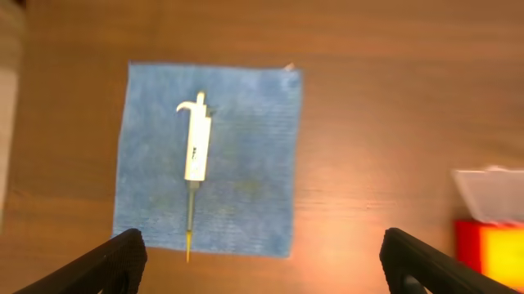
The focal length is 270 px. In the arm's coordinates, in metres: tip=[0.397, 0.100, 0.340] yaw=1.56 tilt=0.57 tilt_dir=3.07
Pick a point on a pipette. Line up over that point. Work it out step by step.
Pipette: at (196, 147)
Spot straight below the gripper: (261, 191)
Offset right in the image ~ -0.106 m
Offset up in the image ~ 0.069 m
Image right, in the arm's axes = (cos(yaw), sin(yaw)) = (cos(1.56), sin(1.56)) = (0.011, 1.000)
Image up, in the arm's axes = (-sin(yaw), cos(yaw)) = (-1.000, 0.011)
Move = offset right * image right + offset up * image up = -0.106 * (0.011, 1.000) + 0.069 * (-1.000, 0.011) = (-0.070, -0.105) m
New position = tip + move = (0.397, 0.100) + (-0.070, -0.105) = (0.327, -0.005) m
Distance to move = sqrt((-0.070)**2 + (-0.105)**2) = 0.126 m
Lined up already (within 0.02 m)? 0.126 >= 0.02, so no
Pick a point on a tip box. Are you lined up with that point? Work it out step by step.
Tip box: at (491, 237)
Spot straight below the gripper: (261, 191)
Offset right in the image ~ 0.324 m
Offset up in the image ~ -0.053 m
Image right, in the arm's axes = (cos(yaw), sin(yaw)) = (cos(1.56), sin(1.56)) = (0.011, 1.000)
Image up, in the arm's axes = (-sin(yaw), cos(yaw)) = (-1.000, 0.011)
Move = offset right * image right + offset up * image up = 0.324 * (0.011, 1.000) + (-0.053) * (-1.000, 0.011) = (0.057, 0.323) m
New position = tip + move = (0.397, 0.100) + (0.057, 0.323) = (0.454, 0.423) m
Distance to move = sqrt(0.057**2 + 0.323**2) = 0.328 m
Lined up (within 0.02 m)? 0.328 >= 0.02, so no
